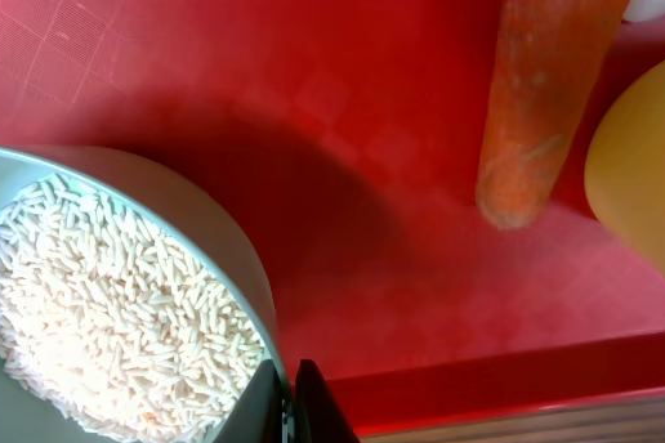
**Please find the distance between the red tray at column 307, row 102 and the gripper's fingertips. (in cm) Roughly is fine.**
about 7 cm

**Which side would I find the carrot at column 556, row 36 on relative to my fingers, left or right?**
right

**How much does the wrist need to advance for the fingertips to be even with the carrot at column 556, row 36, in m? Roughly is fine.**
about 0.03 m

